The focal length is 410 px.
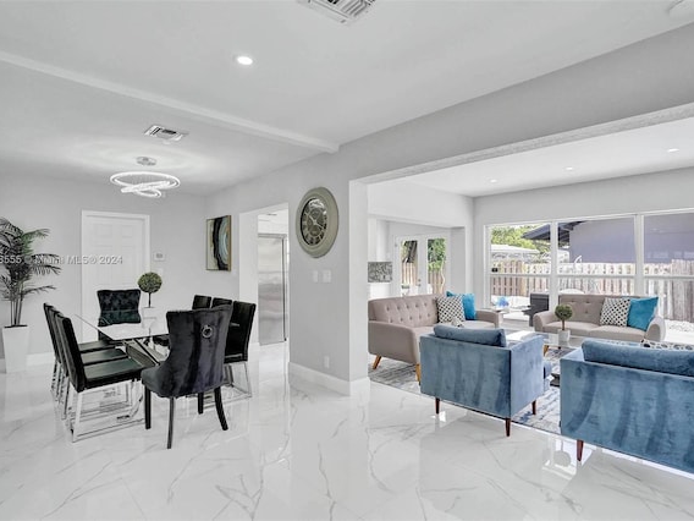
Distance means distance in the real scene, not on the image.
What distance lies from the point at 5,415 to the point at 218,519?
2688mm

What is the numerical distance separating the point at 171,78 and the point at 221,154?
1735 millimetres

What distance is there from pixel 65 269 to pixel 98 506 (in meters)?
4.39

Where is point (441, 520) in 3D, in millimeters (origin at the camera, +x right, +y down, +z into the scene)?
(474, 1297, 2024)

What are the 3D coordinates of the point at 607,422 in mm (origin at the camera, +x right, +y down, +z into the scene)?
(1574, 976, 2419)

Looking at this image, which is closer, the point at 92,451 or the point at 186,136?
the point at 92,451

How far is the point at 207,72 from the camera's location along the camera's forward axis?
2.57m

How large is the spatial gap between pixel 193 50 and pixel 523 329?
21.4 ft

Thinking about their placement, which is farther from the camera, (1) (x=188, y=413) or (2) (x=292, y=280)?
(2) (x=292, y=280)

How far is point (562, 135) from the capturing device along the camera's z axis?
8.22ft

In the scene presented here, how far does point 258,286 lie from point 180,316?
352 cm

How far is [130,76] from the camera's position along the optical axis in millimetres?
2619

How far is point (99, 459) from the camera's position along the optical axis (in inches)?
107

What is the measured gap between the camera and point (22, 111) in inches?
123

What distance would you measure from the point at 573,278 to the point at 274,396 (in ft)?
17.4

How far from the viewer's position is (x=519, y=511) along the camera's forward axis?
6.84 feet

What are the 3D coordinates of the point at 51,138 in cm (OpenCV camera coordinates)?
(-270, -111, 380)

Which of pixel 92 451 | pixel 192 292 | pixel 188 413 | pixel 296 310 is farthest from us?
pixel 192 292

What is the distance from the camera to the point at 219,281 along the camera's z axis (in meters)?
6.54

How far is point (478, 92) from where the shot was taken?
2830 mm

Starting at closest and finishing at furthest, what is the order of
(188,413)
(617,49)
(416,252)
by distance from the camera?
1. (617,49)
2. (188,413)
3. (416,252)

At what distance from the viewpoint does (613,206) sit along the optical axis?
5.93 metres

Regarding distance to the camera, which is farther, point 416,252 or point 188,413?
point 416,252
